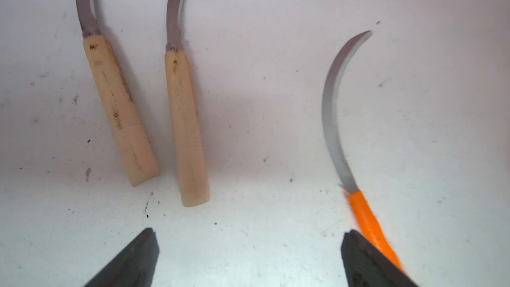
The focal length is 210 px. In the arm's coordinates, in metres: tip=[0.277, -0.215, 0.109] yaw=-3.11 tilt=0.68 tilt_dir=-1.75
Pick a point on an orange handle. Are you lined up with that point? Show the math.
Orange handle: at (368, 222)
Where the gripper would land if lowered straight down: (229, 203)
Offset right in the picture ≈ 0.127 m
Offset up in the picture ≈ -0.017 m
Picture right, in the arm's axes = (cos(yaw), sin(yaw)) = (cos(-3.11), sin(-3.11)) = (-1.000, -0.032)
Picture up, in the arm's axes = (-sin(yaw), cos(yaw)) = (0.032, -1.000)
Move = offset right · picture right + offset up · picture up = 0.127 · (-1.000, -0.032) + (-0.017) · (0.032, -1.000) = (-0.128, 0.013) m
New position = tip + move = (0.277, -0.215) + (-0.128, 0.013) = (0.149, -0.202) m
Distance to move = √((-0.128)² + 0.013²) = 0.129 m
Lined up (within 0.02 m)? 0.129 ≥ 0.02, so no
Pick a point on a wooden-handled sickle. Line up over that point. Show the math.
Wooden-handled sickle: at (140, 163)
Where the gripper would land if lowered straight down: (229, 203)
Offset right in the picture ≈ -0.072 m
Offset up in the picture ≈ 0.033 m
Picture right, in the arm's axes = (cos(yaw), sin(yaw)) = (cos(-3.11), sin(-3.11)) = (-1.000, -0.032)
Picture up, in the arm's axes = (-sin(yaw), cos(yaw)) = (0.032, -1.000)
Move = offset right · picture right + offset up · picture up = -0.072 · (-1.000, -0.032) + 0.033 · (0.032, -1.000) = (0.073, -0.031) m
New position = tip + move = (0.277, -0.215) + (0.073, -0.031) = (0.350, -0.246) m
Distance to move = √(0.073² + (-0.031)²) = 0.079 m
Already lined up (within 0.02 m)? 0.079 ≥ 0.02, so no
